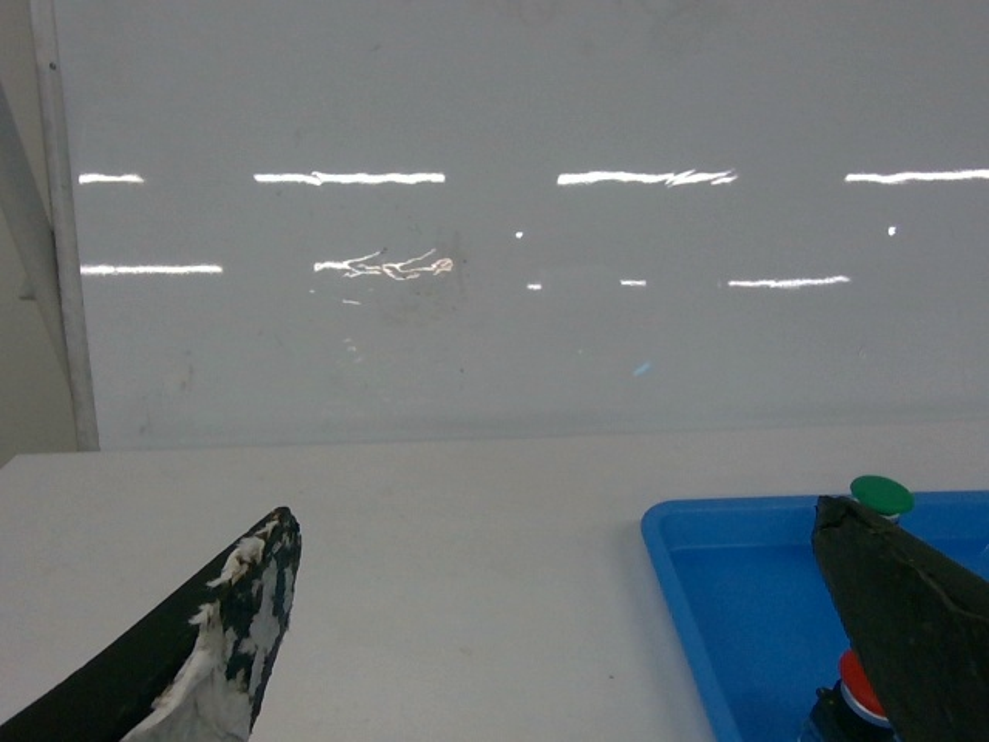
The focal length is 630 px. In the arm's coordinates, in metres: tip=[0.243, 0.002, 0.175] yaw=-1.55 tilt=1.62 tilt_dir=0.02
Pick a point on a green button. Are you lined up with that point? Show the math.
Green button: at (881, 495)
Where the gripper would land, going straight down: below the image
Gap right in the image: about 0.240 m
Gap up in the image: about 0.252 m
Image right, in the arm's axes = (cos(yaw), sin(yaw)) = (cos(-1.55), sin(-1.55)) = (0.021, -1.000)
Image up, in the arm's axes = (-sin(yaw), cos(yaw)) = (1.000, 0.021)
Move = gap right * image right + gap up * image up = 0.240 * (0.021, -1.000) + 0.252 * (1.000, 0.021) = (0.257, -0.235) m
Goal = tip + move = (0.243, 0.002) + (0.257, -0.235) = (0.500, -0.233) m
Length of the move = sqrt(0.257^2 + (-0.235)^2) = 0.348 m
Lined up (within 0.02 m)? 0.348 >= 0.02, so no
